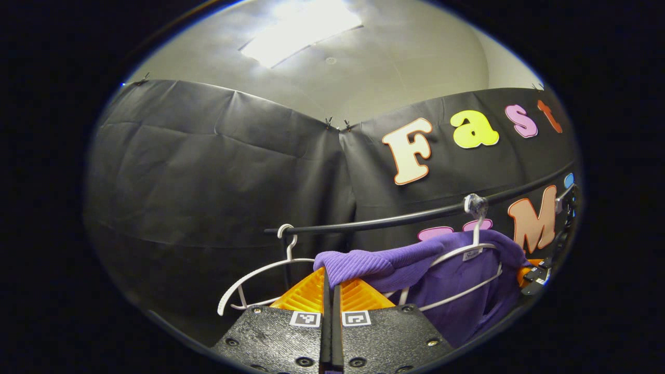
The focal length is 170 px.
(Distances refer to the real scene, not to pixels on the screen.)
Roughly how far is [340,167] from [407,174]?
347 millimetres

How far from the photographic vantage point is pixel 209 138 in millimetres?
389

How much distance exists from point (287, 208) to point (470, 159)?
732mm

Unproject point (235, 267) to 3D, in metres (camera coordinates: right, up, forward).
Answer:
(-0.255, -0.233, 0.338)

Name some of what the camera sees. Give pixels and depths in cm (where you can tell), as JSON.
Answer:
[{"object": "white hanger", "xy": [476, 243]}, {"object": "purple ribbed knit garment", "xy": [456, 291]}, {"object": "black rail", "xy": [395, 221], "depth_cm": 23.4}]

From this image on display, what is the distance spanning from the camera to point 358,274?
4.34 inches

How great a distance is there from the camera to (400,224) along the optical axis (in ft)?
0.76

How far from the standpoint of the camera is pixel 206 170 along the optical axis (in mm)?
361

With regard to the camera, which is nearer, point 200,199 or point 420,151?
point 200,199

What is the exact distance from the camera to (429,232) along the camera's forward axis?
552mm

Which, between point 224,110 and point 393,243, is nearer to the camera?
point 224,110

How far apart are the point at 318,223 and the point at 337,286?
0.52 meters

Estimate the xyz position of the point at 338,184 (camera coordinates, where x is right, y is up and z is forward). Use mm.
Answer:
(33, 29, 791)

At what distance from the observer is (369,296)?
0.272 feet

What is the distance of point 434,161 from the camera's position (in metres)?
0.59

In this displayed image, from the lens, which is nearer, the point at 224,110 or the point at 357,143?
the point at 224,110

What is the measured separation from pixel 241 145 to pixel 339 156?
0.54 metres

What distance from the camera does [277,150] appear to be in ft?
1.93
